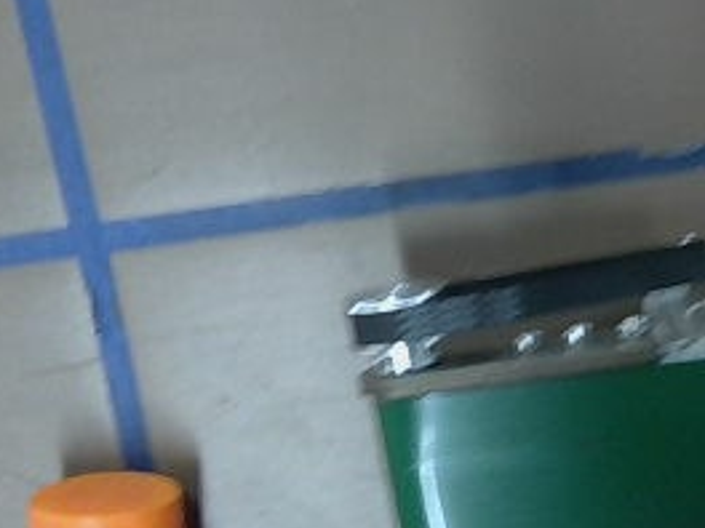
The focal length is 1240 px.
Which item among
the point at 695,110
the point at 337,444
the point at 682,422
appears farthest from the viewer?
the point at 337,444

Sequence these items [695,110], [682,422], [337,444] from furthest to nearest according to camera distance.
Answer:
[337,444]
[695,110]
[682,422]

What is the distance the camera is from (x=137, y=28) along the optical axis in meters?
0.399

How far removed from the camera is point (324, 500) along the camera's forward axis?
0.416 metres

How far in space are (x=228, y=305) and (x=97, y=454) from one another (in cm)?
6.9

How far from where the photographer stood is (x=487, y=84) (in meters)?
0.390

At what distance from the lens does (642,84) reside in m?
0.384

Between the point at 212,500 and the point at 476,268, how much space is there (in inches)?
4.71

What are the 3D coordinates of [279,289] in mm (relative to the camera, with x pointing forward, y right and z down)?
(406, -23, 8)

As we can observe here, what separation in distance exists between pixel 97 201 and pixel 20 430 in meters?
0.082

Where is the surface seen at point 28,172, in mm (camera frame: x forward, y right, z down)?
(410, -101, -28)

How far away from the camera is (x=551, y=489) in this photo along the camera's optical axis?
1.084ft

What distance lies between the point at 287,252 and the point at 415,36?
0.079m

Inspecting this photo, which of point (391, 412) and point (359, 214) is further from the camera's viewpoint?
point (359, 214)

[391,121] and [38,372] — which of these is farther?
[38,372]

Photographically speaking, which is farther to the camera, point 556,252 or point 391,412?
point 556,252

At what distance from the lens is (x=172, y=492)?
401 mm

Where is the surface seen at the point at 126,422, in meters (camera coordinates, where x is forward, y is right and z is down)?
(0.420, -0.074, 0.053)

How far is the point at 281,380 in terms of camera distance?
1.348ft

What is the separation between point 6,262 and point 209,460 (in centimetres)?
9.1

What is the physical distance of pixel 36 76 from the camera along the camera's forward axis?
1.328 feet

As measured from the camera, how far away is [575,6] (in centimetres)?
38.4

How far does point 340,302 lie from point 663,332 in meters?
0.113
